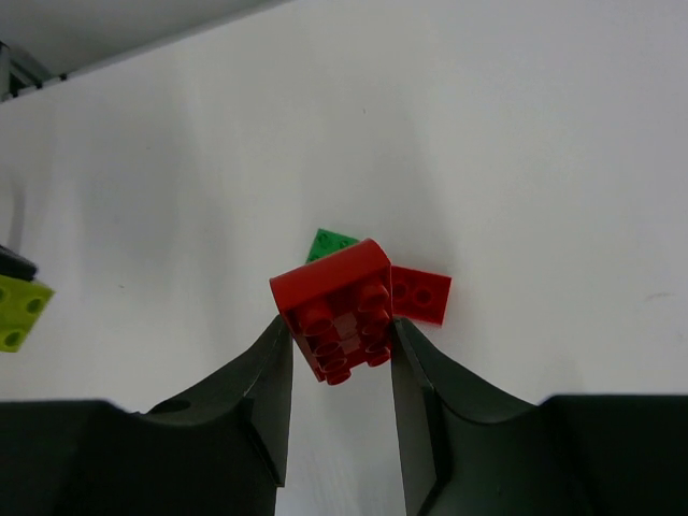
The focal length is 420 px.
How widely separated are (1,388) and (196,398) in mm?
372

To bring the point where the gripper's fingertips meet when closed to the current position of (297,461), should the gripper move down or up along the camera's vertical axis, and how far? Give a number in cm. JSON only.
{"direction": "down", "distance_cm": 11.1}

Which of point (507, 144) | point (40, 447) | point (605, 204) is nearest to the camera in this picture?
point (40, 447)

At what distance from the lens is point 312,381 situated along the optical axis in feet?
0.964

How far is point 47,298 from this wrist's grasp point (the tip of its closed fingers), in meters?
0.142

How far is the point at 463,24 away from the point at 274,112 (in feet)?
0.572

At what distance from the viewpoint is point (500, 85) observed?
32.7cm

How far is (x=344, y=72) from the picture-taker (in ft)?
1.174

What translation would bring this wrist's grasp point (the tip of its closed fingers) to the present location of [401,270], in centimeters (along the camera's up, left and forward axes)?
(1.7, -3.6, 13.4)

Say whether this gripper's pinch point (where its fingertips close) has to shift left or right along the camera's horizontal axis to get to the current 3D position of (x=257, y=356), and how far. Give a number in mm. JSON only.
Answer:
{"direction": "left", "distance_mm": 20}

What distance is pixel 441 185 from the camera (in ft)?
1.032

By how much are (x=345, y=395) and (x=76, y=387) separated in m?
0.213

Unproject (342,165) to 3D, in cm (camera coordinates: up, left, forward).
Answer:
(7.7, 0.8, 33.4)

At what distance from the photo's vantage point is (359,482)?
10.65 inches

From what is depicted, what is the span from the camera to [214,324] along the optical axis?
0.318 metres

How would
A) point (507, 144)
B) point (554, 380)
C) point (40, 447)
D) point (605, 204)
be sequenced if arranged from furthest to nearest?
point (507, 144) → point (605, 204) → point (554, 380) → point (40, 447)

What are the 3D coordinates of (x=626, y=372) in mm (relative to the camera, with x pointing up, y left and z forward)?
(-68, -170, 259)

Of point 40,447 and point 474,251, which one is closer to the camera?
point 40,447

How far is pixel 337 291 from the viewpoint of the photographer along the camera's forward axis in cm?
12.1

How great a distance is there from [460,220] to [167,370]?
0.244 m

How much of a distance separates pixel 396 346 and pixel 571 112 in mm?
275

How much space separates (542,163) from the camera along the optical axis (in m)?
0.305

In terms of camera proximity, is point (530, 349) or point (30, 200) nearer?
point (530, 349)

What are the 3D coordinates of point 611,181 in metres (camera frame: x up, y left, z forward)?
(0.057, -0.181, 0.292)

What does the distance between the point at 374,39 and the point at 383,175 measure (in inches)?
5.14

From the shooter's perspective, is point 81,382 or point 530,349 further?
point 81,382

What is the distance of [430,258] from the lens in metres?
0.301
